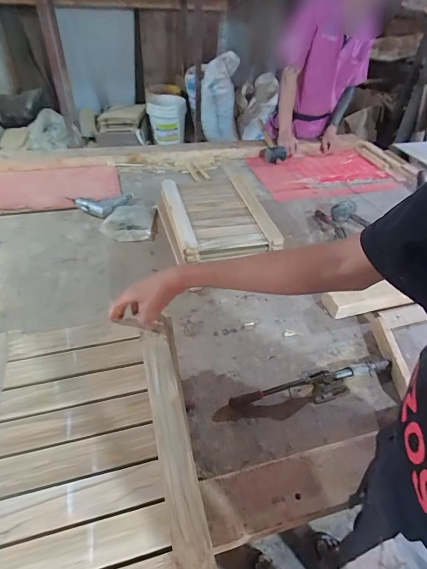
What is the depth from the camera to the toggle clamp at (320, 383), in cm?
77.1
